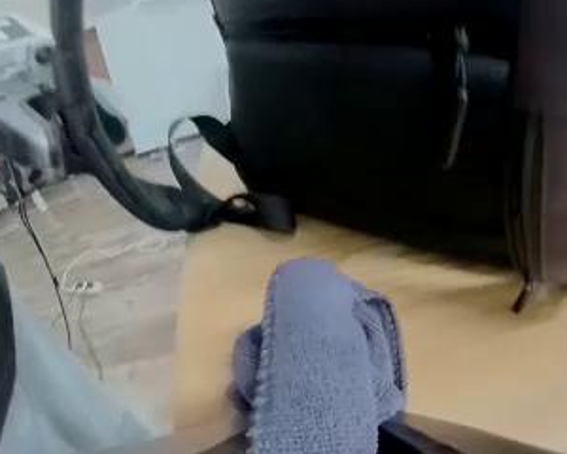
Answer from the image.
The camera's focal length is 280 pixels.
How far do you reckon point [429, 411] is from point [208, 258], in mm? Leave out the unit. Answer: 204
depth of point [482, 330]
Give it in mm. Leave out the unit. Answer: 146
Say which is nearer to the lens: point [475, 260] or point [509, 296]. Answer: point [509, 296]
Camera-to-point [208, 258] range, in mm? Leave out the unit. Answer: 248
Give me the range from the camera to point [429, 411]. Give it in mm. Leave out the unit. Answer: 116
Where along the depth axis is point [214, 63], counting from the camera, in mm? Leave out the unit. Answer: 2836
